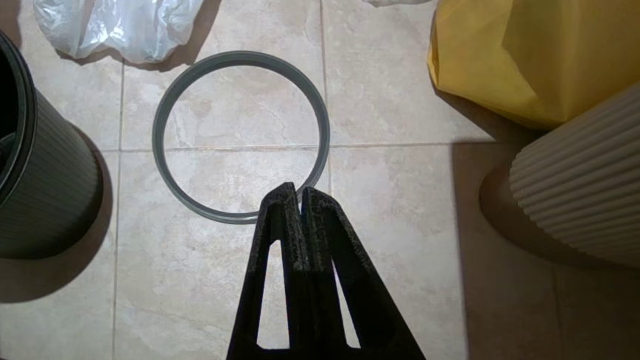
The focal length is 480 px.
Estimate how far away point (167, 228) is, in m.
0.68
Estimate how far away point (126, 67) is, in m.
0.71
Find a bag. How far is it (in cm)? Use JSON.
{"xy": [124, 7], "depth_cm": 64.4}
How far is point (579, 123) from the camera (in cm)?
45.1
